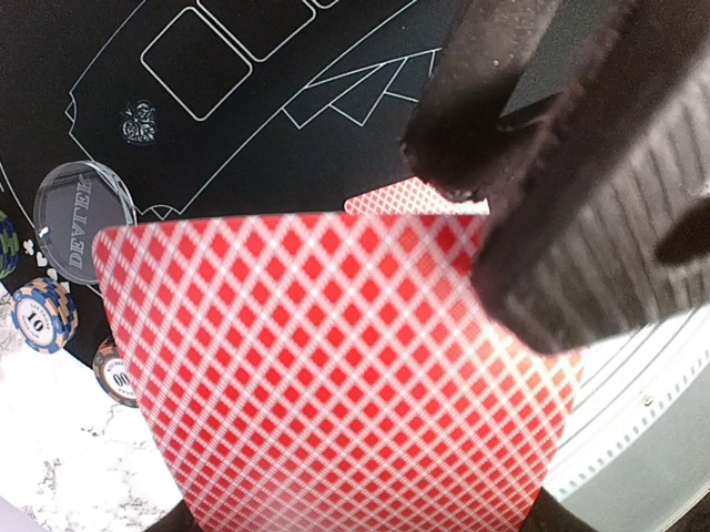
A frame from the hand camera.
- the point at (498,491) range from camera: 4.7 cm
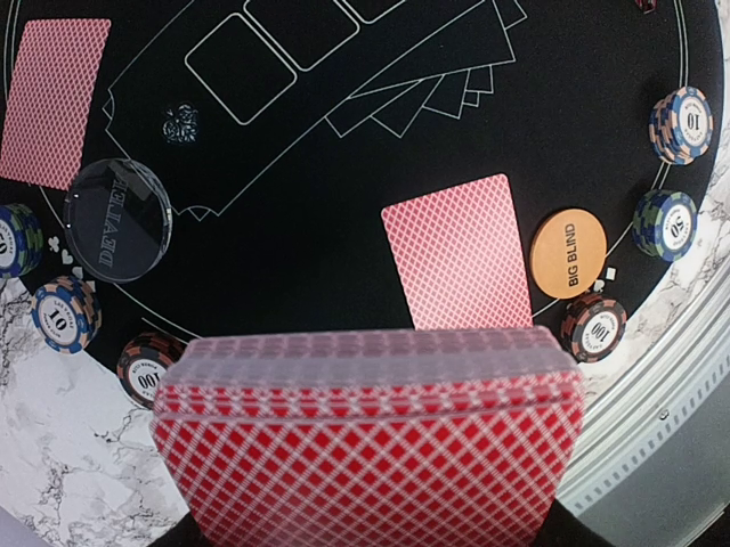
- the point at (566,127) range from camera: 16.5 cm
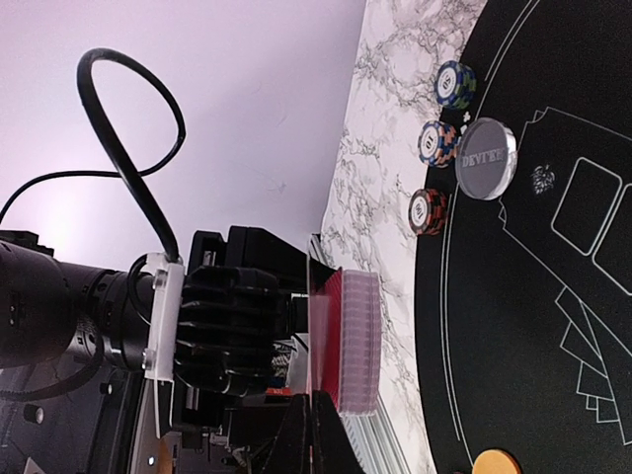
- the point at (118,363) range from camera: 15.7 cm
